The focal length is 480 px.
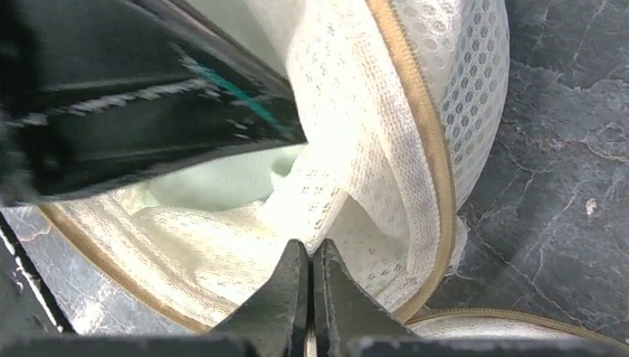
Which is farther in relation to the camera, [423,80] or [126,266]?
[126,266]

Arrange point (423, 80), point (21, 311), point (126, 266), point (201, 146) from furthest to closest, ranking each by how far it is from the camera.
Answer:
point (21, 311), point (126, 266), point (201, 146), point (423, 80)

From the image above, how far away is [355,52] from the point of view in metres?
0.118

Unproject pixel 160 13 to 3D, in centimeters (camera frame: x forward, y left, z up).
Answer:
(12.0, 3.8, 4.0)

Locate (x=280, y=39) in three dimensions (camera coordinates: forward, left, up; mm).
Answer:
(137, 9, 39)

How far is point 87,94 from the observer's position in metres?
0.125

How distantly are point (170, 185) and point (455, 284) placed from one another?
11.2 cm

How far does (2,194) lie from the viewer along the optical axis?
12.5cm

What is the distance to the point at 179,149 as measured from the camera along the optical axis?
140 millimetres

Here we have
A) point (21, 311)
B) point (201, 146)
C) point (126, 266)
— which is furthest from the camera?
point (21, 311)

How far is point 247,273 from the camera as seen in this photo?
0.156 m

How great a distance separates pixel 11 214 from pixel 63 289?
6.6 cm

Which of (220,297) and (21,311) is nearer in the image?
(220,297)

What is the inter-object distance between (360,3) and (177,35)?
4.7 cm

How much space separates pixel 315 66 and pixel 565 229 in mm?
107

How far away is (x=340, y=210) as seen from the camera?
0.130 m

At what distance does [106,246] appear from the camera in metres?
0.165

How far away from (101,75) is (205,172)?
58mm

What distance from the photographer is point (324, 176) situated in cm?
12.9

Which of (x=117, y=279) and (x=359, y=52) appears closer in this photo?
(x=359, y=52)

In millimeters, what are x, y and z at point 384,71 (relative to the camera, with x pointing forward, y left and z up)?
(116, -17, 25)

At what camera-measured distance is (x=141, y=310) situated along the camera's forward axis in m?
0.249

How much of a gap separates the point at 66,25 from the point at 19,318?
0.246 meters
